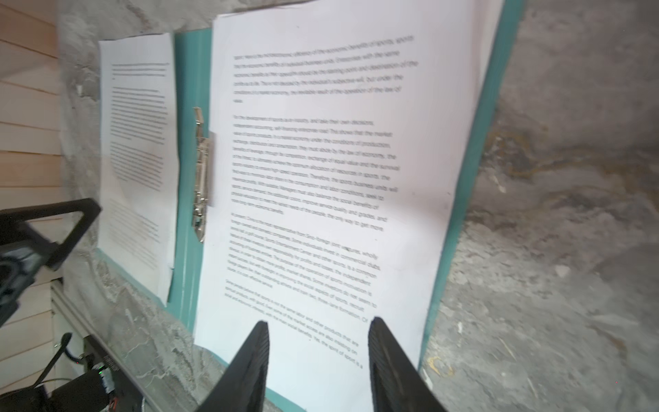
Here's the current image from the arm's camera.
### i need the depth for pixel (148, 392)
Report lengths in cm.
34.3 centimetres

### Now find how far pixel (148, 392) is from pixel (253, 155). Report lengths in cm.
38.8 centimetres

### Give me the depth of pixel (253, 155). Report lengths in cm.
20.4 centimetres

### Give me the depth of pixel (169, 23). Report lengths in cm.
25.6 centimetres

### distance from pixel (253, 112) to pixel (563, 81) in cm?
19.5 centimetres

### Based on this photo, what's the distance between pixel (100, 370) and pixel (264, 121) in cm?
49.0 centimetres

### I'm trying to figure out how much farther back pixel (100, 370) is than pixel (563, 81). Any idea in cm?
27.2 centimetres

